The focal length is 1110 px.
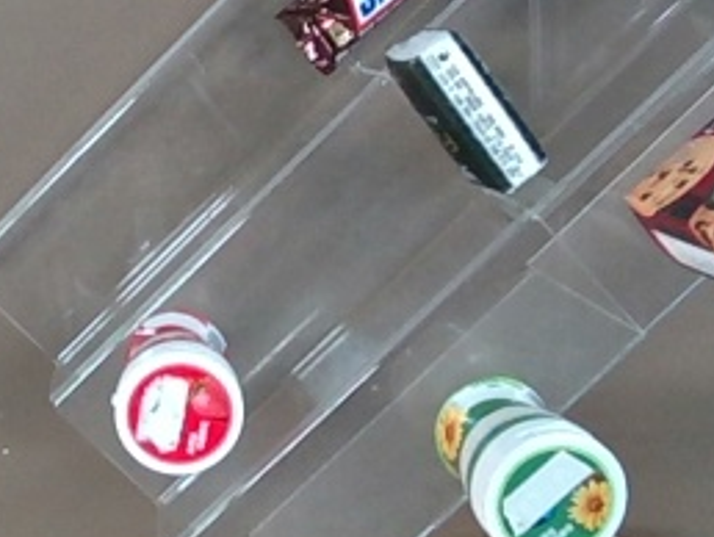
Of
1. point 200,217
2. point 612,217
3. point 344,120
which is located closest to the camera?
point 612,217

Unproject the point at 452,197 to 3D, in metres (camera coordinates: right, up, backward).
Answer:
(0.051, 0.039, -0.616)

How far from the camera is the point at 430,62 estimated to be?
0.438 metres

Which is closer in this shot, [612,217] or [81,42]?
[612,217]

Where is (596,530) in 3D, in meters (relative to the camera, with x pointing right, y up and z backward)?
(0.082, -0.091, -0.400)

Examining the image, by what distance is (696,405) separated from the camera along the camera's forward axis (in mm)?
659

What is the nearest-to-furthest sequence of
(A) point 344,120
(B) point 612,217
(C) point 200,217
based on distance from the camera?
(B) point 612,217 → (A) point 344,120 → (C) point 200,217

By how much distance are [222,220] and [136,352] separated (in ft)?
0.572

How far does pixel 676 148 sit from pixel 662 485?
8.95 inches

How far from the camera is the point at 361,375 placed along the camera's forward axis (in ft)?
1.971

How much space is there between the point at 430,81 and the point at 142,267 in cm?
22.4

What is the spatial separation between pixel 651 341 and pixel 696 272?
19.0 centimetres

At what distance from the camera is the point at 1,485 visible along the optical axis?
604mm

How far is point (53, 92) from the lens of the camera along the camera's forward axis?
573 millimetres

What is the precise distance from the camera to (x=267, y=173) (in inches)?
23.62

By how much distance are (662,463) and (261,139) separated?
295 mm

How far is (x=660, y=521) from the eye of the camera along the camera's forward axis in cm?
66.8

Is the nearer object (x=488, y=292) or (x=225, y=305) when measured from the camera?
(x=488, y=292)

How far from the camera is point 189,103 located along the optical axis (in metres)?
0.584

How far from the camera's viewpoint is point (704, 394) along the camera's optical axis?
25.91 inches

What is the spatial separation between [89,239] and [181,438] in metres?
0.208

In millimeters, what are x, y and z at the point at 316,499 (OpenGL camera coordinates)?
(-20, -116, -555)
